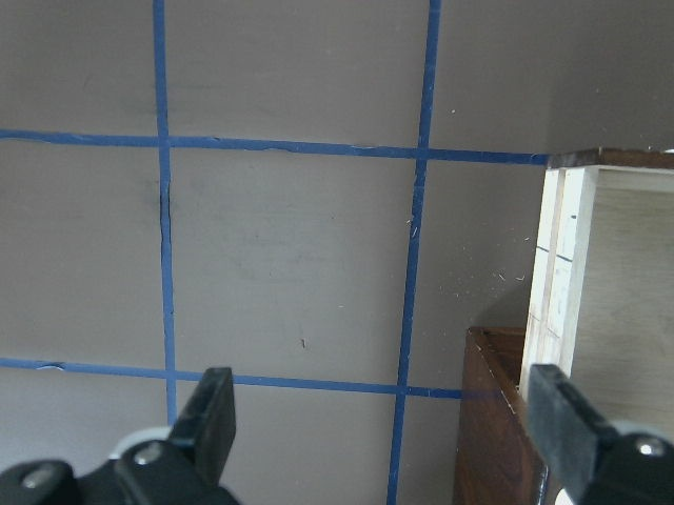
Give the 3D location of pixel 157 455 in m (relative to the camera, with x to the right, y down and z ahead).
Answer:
(-0.037, 0.040, 0.098)

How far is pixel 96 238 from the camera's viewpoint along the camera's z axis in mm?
477

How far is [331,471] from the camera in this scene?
524 millimetres

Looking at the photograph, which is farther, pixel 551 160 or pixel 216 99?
pixel 216 99

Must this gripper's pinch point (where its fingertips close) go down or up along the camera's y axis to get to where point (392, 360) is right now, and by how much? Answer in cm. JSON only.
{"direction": "down", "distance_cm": 7.0}

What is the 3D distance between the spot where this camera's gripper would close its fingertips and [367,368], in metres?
0.35

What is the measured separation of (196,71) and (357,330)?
0.28 metres

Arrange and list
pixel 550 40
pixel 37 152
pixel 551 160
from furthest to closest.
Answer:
pixel 37 152, pixel 550 40, pixel 551 160

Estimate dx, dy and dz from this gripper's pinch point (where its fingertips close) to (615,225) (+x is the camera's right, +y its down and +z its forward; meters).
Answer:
(0.177, -0.057, 0.184)

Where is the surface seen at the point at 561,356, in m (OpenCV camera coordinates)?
(0.132, 0.064, 0.301)

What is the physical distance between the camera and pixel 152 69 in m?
0.44

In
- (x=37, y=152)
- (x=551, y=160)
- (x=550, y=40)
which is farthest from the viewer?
(x=37, y=152)

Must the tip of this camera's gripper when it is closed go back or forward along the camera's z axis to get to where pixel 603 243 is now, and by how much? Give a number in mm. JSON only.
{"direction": "forward", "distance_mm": 186}

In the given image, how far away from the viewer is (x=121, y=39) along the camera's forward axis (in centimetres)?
43.5

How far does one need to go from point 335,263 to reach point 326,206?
0.06 metres

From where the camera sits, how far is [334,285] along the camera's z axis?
478 mm

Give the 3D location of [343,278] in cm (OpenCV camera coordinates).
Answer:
(-0.1, 2.6, 47.6)

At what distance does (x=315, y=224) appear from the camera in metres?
0.47

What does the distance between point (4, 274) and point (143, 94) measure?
0.23 meters

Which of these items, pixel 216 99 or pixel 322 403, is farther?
pixel 322 403

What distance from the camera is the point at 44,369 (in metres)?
0.51

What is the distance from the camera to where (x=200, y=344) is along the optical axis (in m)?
0.50

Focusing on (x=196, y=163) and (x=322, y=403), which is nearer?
(x=196, y=163)

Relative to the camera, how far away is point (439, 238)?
1.520ft

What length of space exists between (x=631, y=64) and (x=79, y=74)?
19.20 inches

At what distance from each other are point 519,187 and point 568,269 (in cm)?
17.3

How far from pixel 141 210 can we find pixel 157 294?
83 mm
